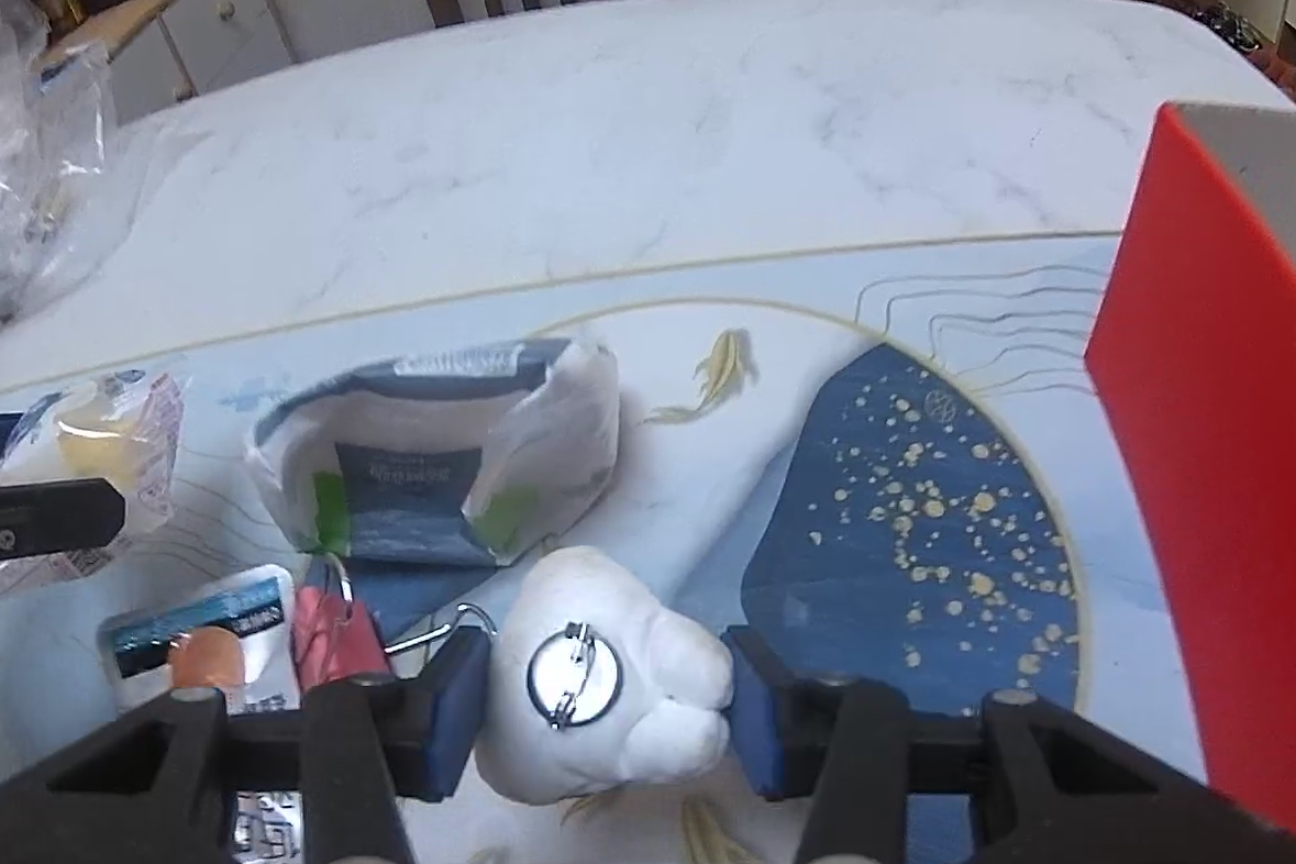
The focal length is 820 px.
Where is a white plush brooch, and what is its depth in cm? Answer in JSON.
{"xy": [602, 689], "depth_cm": 13.4}
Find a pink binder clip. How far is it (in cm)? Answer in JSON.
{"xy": [334, 635], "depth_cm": 21.9}
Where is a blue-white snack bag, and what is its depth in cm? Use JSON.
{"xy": [439, 458], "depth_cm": 23.3}
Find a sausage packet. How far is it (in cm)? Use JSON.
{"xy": [208, 645], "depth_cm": 23.5}
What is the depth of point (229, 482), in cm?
29.7
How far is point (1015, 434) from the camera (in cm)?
25.0
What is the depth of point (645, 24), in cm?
47.7
